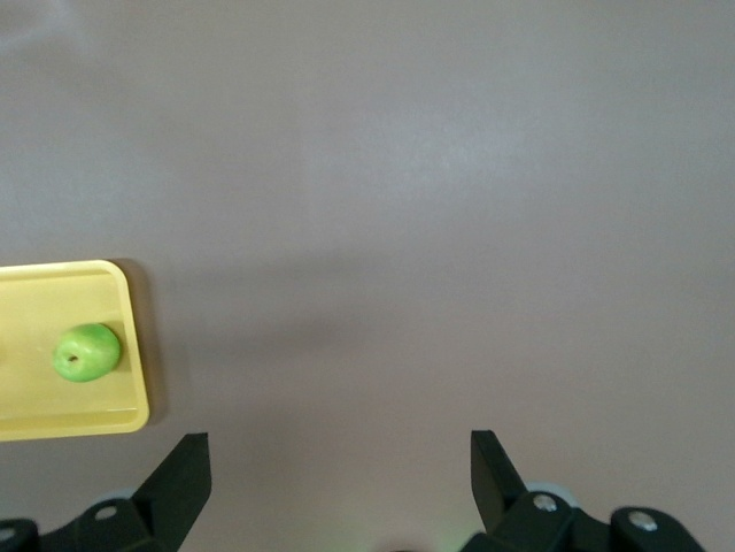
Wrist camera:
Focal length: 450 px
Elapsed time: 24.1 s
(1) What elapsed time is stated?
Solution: The stated elapsed time is 24.1 seconds.
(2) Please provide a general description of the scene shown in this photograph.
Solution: The photograph shows a plain greyish surface with a yellow tray, partly cut off at the left edge, holding a green apple. Two black gripper fingers extend into view from the bottom of the image. The rest of the surface is largely empty, with soft reflections and shadows.
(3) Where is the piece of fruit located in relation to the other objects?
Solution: The fruit is resting on the tray at the left side of the view.
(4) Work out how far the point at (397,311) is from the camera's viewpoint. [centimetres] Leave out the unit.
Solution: 65.8
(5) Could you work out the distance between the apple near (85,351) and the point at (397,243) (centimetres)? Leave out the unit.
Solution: 45.5
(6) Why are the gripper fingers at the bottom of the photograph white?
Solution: The gripper fingers are not white; they are black.
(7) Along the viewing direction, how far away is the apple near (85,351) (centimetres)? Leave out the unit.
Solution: 60.0
